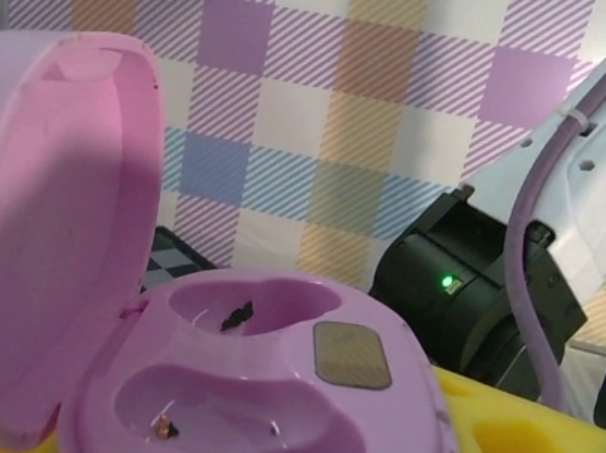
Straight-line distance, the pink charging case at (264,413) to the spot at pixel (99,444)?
1.8 cm
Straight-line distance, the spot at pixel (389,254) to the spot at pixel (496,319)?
6.2 cm
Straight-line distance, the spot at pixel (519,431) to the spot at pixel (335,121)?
67.6 cm
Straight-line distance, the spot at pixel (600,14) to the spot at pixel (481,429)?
71.0 cm
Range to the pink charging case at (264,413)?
6.6 cm
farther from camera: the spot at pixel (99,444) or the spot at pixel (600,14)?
the spot at pixel (600,14)
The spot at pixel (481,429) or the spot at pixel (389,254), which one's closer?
the spot at pixel (481,429)
